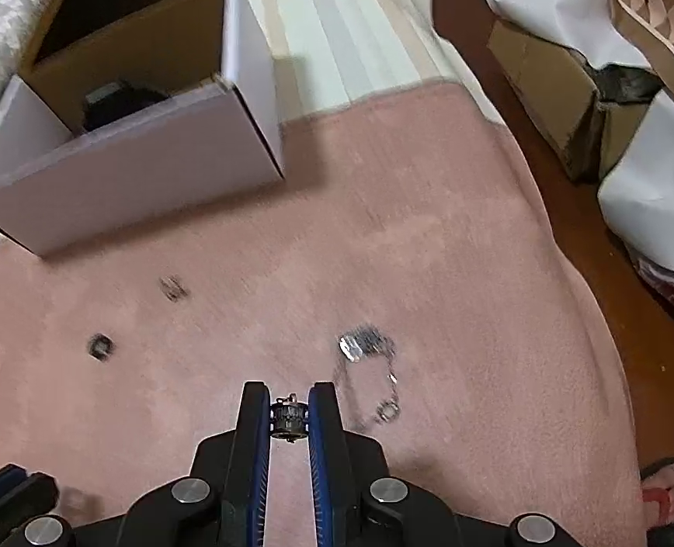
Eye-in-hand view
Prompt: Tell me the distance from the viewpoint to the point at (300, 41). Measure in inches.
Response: 12.2 inches.

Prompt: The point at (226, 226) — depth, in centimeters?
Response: 24.7 centimeters.

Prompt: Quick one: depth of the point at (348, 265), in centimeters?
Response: 21.9 centimeters.

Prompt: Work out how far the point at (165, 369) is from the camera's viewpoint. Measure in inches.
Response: 8.5 inches.

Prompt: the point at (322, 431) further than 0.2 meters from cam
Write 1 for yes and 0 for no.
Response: 0

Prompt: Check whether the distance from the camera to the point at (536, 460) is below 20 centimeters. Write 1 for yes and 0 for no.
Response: 1

